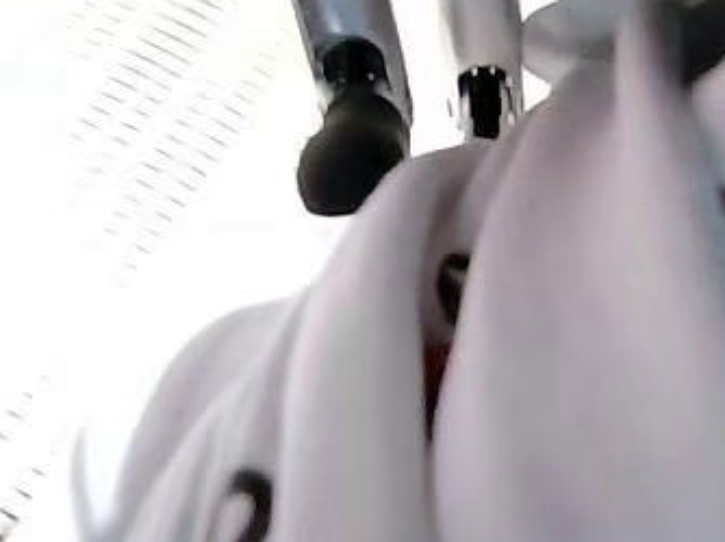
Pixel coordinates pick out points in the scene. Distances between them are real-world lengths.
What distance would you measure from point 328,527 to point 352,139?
8.0cm

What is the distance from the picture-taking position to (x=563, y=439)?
6.7 centimetres

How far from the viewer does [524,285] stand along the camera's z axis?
0.08 metres

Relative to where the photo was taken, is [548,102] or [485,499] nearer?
[485,499]

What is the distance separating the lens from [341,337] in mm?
86

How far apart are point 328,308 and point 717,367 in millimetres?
48

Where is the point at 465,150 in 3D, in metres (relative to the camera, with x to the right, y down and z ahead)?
(0.015, -0.018, 0.098)

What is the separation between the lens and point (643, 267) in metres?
0.07

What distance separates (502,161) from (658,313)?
0.116ft

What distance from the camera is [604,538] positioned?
0.202 feet

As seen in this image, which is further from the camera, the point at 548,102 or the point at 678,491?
the point at 548,102

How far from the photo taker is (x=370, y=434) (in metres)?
0.08

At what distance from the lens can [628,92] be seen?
0.252 feet

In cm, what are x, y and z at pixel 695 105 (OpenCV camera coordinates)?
(3.6, -1.8, 7.0)

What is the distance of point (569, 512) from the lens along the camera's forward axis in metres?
0.06

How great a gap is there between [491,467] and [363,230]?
3.8 cm
